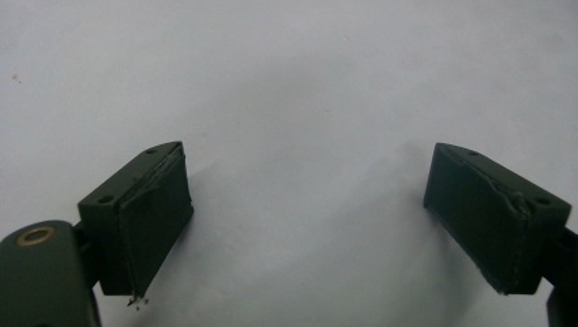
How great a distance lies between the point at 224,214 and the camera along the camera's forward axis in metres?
0.10

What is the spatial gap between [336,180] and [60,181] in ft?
0.32

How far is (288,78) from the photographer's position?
0.13m

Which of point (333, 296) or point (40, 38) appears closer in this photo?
point (333, 296)

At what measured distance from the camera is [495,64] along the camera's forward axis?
0.432 feet

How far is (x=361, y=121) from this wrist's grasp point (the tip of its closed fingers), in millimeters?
27

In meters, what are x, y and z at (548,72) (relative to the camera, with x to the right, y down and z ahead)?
(0.115, -0.040, 0.130)

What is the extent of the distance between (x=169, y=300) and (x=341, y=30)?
0.427 feet

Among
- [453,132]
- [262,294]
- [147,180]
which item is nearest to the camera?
[147,180]

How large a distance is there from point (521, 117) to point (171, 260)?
14.4 centimetres

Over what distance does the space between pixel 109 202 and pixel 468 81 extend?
140 mm

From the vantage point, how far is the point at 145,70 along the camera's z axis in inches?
4.96

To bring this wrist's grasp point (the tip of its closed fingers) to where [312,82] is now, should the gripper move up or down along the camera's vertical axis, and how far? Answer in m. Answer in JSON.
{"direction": "up", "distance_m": 0.036}

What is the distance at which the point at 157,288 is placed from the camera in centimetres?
9.1

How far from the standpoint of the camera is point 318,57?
13.1 centimetres

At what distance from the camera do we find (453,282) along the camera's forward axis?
0.09 meters

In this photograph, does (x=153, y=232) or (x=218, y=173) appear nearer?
(x=153, y=232)

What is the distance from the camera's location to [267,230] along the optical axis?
0.10 m

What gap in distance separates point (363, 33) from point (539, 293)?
0.387 feet

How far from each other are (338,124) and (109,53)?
0.10 m

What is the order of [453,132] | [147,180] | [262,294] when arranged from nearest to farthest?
[147,180]
[262,294]
[453,132]

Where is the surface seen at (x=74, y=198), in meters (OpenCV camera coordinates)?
(-0.075, 0.012, 0.102)

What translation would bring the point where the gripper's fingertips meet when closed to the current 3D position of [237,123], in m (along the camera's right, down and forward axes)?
(-0.030, -0.018, 0.005)

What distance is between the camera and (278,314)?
0.09 metres

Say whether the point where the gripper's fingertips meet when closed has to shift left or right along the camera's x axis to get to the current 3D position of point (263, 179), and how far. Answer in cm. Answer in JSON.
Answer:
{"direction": "left", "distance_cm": 1.9}

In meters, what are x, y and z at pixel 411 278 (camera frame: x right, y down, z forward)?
(0.039, 0.037, 0.094)
